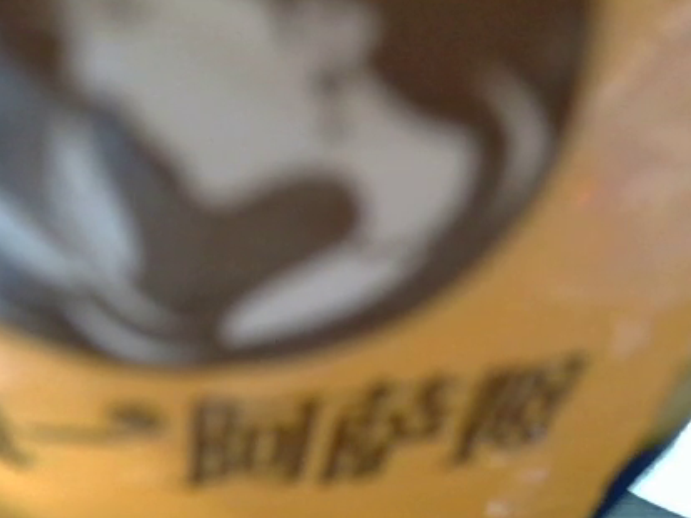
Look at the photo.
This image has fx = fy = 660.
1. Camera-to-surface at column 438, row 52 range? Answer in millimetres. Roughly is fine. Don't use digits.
Thirty-nine millimetres
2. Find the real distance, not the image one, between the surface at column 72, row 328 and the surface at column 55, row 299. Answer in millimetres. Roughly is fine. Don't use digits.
Two millimetres
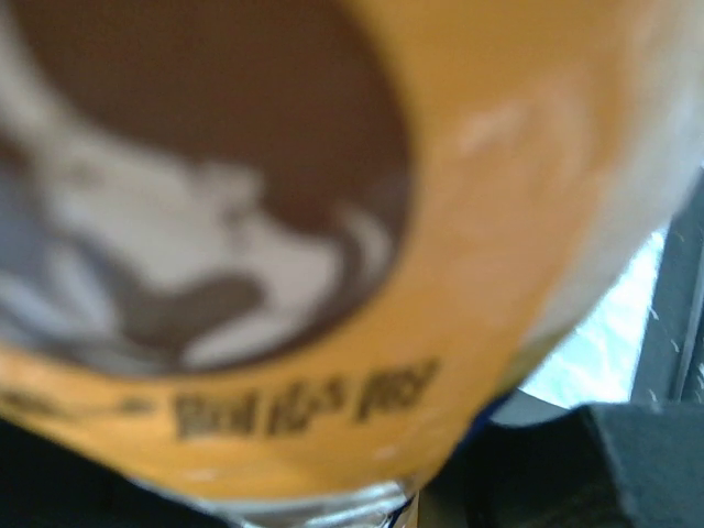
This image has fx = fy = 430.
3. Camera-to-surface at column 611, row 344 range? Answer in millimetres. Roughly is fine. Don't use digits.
Two hundred eighty millimetres
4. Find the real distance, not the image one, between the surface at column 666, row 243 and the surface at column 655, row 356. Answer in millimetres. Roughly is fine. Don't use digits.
Seventy-seven millimetres
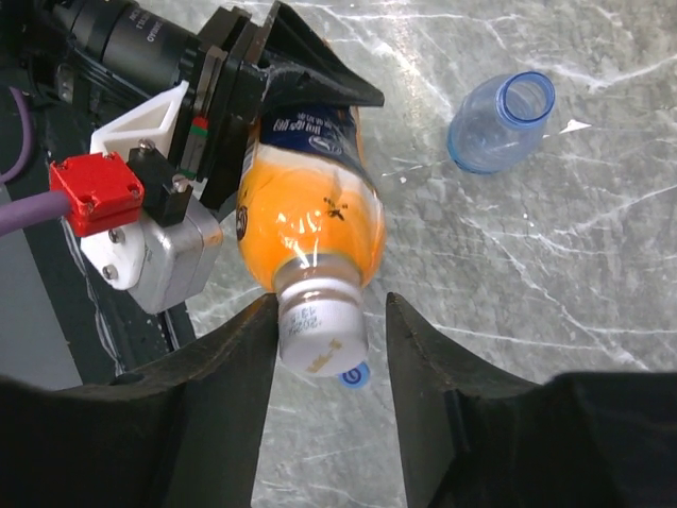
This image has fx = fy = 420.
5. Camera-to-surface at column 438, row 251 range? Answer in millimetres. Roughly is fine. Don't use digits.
Four hundred twelve millimetres
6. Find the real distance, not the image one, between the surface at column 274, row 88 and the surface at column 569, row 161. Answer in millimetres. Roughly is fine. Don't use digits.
Three hundred nineteen millimetres
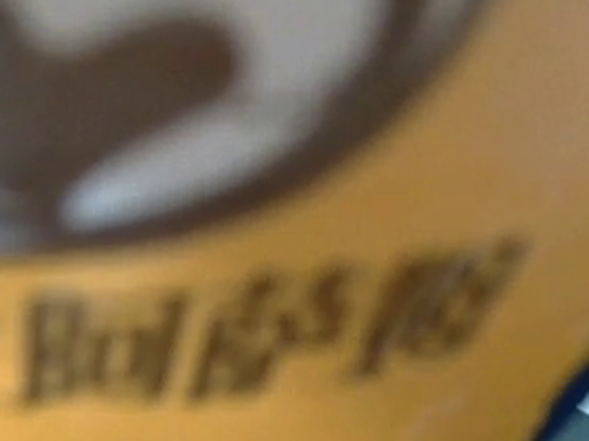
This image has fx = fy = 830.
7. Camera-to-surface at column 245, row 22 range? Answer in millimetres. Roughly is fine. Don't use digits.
Forty-one millimetres
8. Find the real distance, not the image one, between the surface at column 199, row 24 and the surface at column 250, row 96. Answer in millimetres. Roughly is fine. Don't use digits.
Four millimetres
